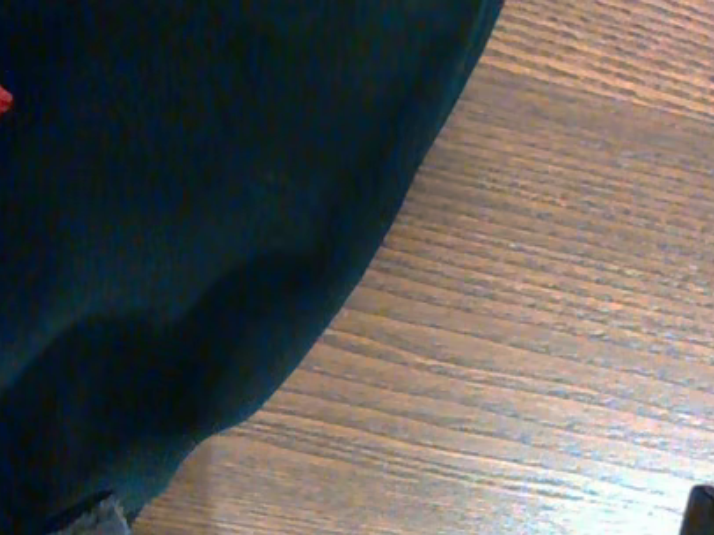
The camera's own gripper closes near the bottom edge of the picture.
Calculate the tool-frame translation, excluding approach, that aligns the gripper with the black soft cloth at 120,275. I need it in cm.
Left by 6.4 cm, then up by 2.5 cm.
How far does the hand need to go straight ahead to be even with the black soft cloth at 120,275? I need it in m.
About 0.048 m.
